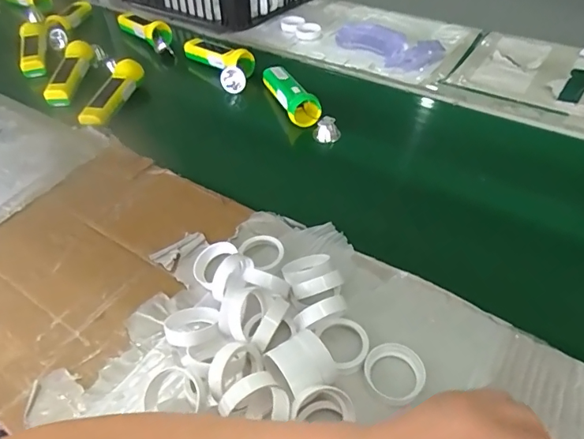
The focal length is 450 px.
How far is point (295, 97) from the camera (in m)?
0.739
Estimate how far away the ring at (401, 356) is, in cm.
40.9
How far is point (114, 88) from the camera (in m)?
0.746
